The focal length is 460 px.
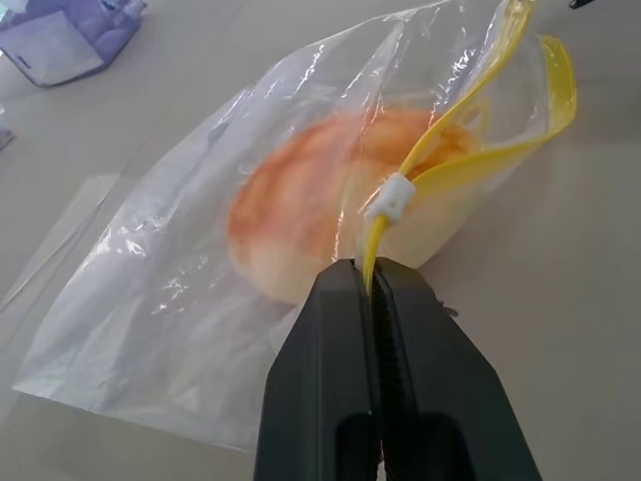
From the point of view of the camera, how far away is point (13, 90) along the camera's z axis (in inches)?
18.95

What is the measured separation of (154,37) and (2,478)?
0.392 metres

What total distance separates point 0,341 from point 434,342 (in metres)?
0.234

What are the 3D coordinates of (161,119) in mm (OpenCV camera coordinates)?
(-109, -82, 311)

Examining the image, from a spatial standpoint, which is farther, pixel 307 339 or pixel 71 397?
pixel 71 397

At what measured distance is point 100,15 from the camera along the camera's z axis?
0.414 metres

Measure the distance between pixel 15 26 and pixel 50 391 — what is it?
368mm

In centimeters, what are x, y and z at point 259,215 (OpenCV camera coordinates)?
(-2.1, -0.8, 16.1)

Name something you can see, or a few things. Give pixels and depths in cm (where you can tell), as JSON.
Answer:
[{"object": "yellow strip", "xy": [474, 149]}, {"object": "small white zip slider", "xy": [391, 195], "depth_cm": 8.8}]

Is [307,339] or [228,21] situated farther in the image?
[228,21]

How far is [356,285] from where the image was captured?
0.267ft

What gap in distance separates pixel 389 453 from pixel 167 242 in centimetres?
17.9

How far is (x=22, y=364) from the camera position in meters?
0.204

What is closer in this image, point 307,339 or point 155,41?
point 307,339

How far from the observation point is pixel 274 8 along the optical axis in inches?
14.65

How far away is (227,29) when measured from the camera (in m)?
0.382

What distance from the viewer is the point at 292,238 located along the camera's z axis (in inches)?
5.86

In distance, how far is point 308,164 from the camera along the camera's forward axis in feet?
0.524
